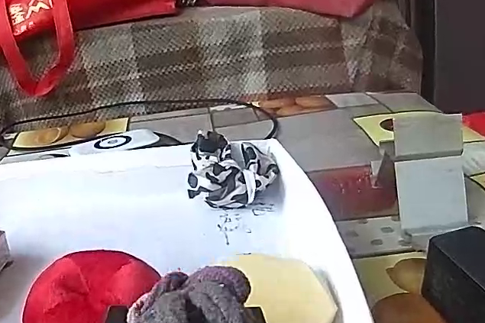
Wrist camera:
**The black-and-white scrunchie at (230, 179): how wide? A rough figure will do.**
57 millimeters

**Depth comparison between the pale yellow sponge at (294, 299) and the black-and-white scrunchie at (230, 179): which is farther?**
the black-and-white scrunchie

